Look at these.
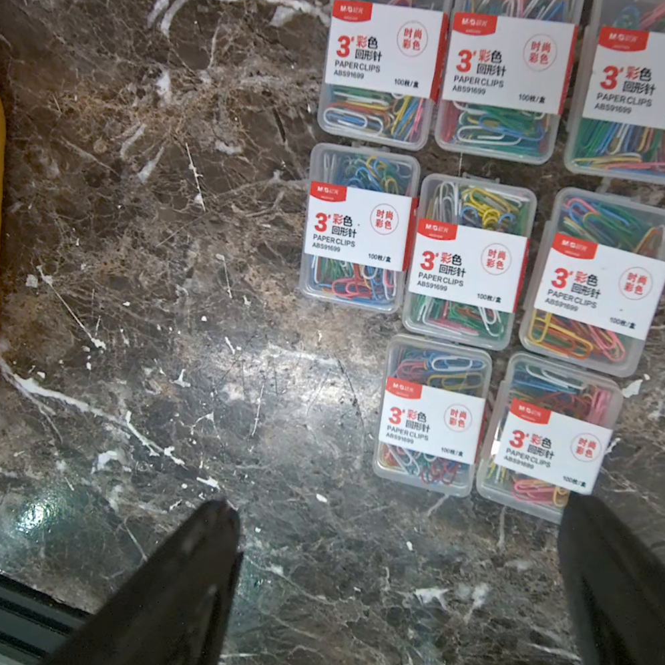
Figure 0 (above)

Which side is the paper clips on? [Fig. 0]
right

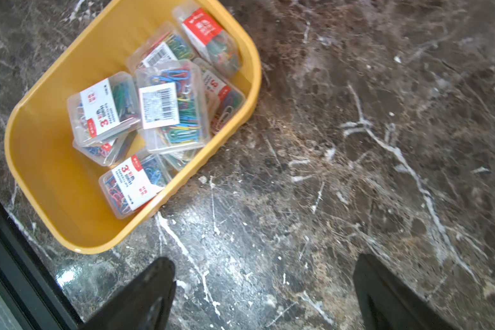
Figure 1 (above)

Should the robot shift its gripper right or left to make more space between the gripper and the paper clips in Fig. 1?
right

